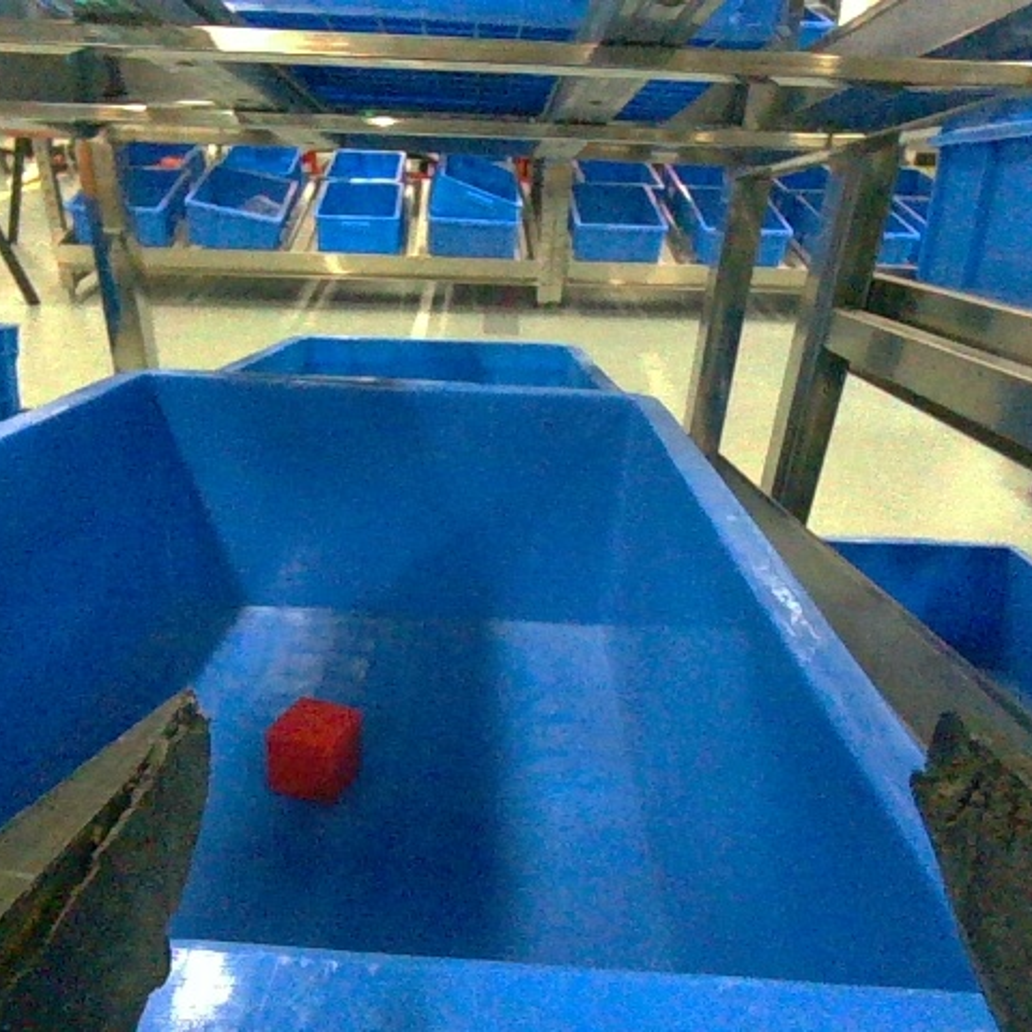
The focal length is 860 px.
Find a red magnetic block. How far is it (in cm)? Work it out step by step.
Location: (314, 736)
Endpoints: (312, 699), (312, 800)
Size in pixels = 800 - 699 = 101 px
Real size ≈ 5.0 cm
Depth = focal length × real size / size in pixels = 860 × 5.0 / 101 = 42.6 cm
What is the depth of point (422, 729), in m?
0.491
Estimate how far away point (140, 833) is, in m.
0.079
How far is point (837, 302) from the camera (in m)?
0.873
